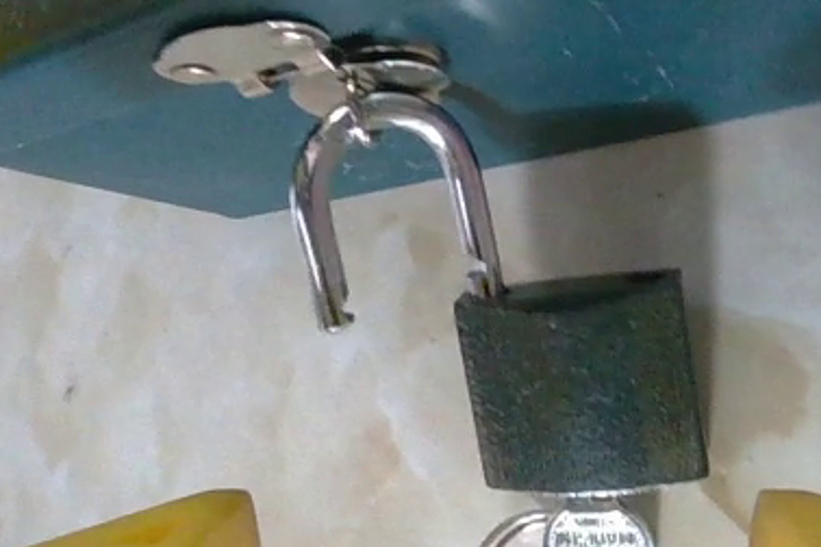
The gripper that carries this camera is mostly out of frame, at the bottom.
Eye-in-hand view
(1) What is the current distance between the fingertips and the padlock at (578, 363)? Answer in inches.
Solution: 1.1 inches
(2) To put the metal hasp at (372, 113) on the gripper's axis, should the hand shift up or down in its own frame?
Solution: up
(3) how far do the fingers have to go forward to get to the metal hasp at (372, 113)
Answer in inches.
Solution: 1.4 inches
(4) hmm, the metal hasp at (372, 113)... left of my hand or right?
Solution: left
